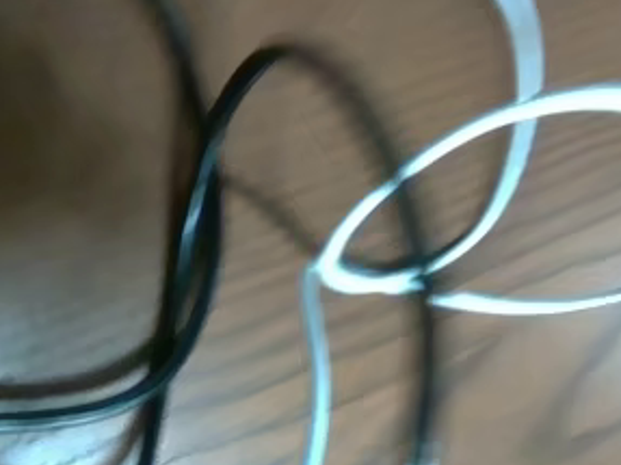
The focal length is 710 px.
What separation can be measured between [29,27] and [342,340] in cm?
10.6

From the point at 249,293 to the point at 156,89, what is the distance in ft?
0.172

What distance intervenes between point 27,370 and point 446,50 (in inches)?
5.38

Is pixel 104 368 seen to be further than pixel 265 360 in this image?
No

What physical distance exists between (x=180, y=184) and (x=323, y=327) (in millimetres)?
54

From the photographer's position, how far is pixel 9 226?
142mm

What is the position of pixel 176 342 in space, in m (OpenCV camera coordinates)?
(-0.031, 0.026, 0.163)

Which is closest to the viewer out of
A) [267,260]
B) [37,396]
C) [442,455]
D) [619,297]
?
[37,396]

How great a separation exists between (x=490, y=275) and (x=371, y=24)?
83 mm

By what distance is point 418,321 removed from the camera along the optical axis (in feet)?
0.661

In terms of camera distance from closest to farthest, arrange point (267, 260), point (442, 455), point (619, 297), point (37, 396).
point (37, 396)
point (267, 260)
point (442, 455)
point (619, 297)

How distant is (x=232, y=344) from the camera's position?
0.560ft

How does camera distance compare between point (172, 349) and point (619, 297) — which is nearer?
point (172, 349)

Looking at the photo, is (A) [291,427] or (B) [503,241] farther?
(B) [503,241]

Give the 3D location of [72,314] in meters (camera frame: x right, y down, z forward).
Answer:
(-0.051, 0.018, 0.150)

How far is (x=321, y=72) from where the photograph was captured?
7.02 inches

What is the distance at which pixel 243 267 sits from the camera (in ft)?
0.560

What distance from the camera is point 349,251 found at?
0.187 meters

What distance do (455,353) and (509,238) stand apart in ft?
0.130

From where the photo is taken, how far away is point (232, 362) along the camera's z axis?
171 mm

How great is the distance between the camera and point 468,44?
0.203 meters

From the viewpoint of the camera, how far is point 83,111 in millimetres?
148

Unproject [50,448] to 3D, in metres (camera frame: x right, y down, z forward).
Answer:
(-0.057, 0.047, 0.149)
